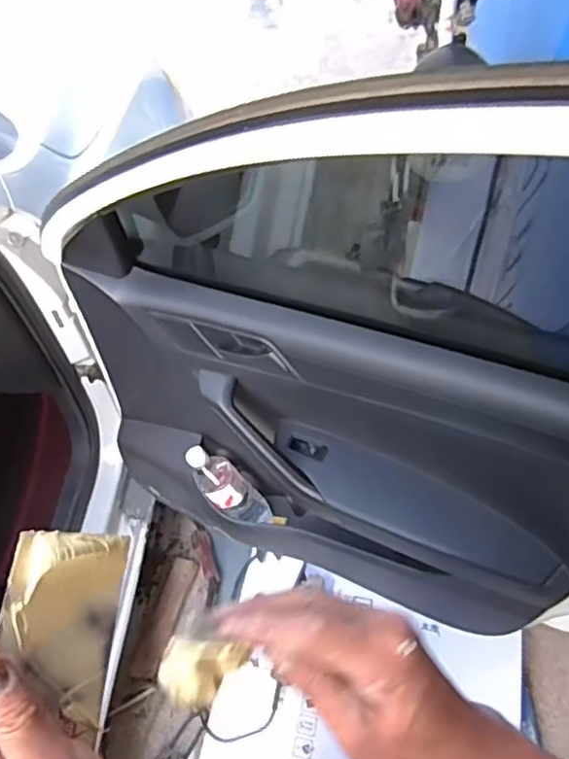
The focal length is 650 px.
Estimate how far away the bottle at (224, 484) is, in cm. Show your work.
Edges: (194, 445), (270, 524)
Real size ≈ 19.1 cm
Size in pixels = √((270 - 194)² + (524 - 445)²) = 110 px
Distance = focal length × real size / size in pixels = 650 × 19.1 / 110 = 112.9 cm
